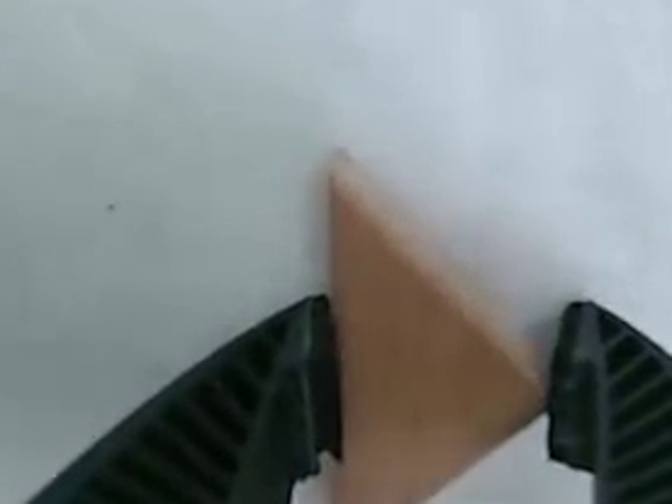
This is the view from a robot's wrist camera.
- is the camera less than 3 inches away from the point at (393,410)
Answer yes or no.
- No
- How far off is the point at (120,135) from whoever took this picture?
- 4.7 inches, roughly.
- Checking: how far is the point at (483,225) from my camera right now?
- Around 4.7 inches.
